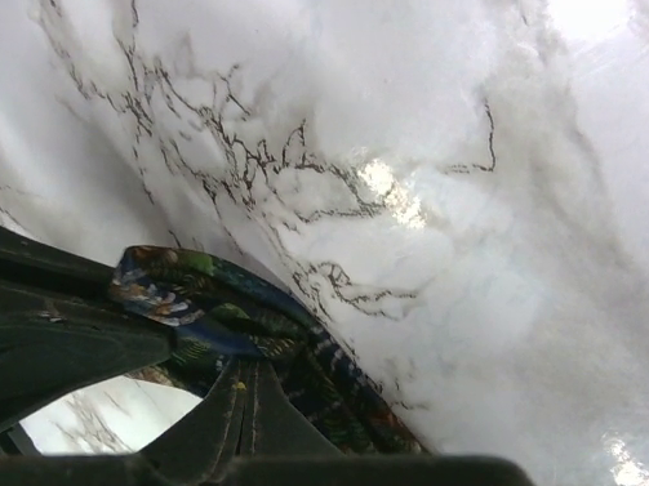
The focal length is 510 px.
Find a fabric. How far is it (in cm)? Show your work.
Position in the image: (223, 311)
Opposite edges: (111, 284), (385, 402)
Apparent span = √((385 - 111)² + (402 - 284)²) = 298 px
Physical span ≈ 8.1 cm
Depth = focal length × physical span / apparent span = 510 × 8.1 / 298 = 13.9 cm
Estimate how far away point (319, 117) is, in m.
0.13
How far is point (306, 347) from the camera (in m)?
0.14
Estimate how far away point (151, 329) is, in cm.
12.9
